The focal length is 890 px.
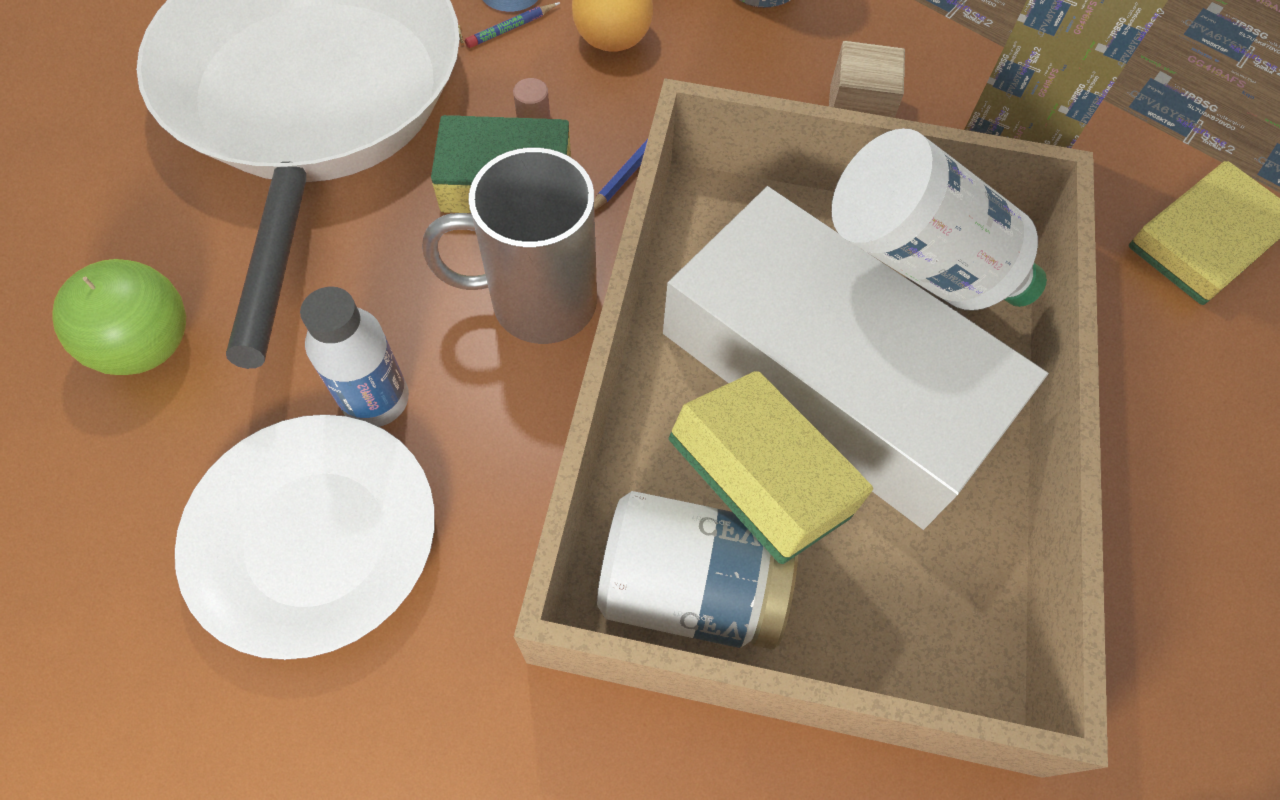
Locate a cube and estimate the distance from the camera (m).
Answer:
(868, 79), 0.676 m

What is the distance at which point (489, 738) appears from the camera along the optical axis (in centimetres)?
50.7

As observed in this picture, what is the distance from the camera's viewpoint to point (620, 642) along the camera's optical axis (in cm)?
45.8

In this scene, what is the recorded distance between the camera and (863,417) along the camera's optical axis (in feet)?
1.729

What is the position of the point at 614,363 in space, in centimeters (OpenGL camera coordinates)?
(-1.6, 2.3, -57.4)

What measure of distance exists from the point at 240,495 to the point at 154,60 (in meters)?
0.363

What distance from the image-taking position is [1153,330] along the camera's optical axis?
0.639 meters

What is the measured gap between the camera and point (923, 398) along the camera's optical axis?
0.534 m

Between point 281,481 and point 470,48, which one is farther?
point 470,48

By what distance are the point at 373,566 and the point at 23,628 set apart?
0.205m

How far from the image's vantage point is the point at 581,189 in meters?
0.561

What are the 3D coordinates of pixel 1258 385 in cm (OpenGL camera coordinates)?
(42.9, 1.0, -62.1)

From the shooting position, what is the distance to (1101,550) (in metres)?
0.487

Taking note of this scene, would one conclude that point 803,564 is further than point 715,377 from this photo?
No

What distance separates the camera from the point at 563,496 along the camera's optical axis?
1.617 feet

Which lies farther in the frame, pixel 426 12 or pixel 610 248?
pixel 426 12

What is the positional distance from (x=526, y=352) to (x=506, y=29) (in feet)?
1.016

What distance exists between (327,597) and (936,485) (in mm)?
365
